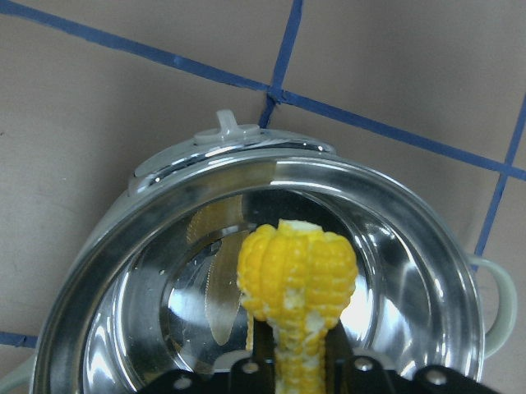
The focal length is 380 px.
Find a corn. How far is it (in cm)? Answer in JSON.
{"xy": [297, 268], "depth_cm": 13.9}
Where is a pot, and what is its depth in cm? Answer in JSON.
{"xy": [146, 307], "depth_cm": 26.8}
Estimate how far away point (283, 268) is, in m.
0.139
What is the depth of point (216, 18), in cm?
29.1
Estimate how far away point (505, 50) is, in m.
0.349
